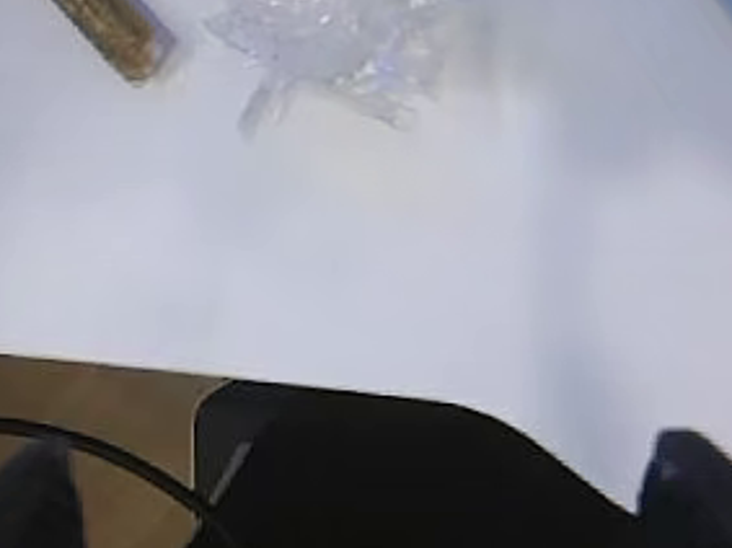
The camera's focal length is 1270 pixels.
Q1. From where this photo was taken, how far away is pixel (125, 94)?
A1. Somewhere near 33.1 centimeters.

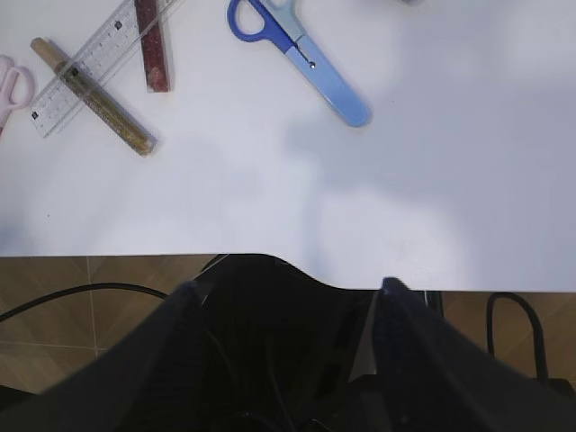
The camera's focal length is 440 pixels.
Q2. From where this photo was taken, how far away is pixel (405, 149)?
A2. Somewhere near 27.9 centimeters.

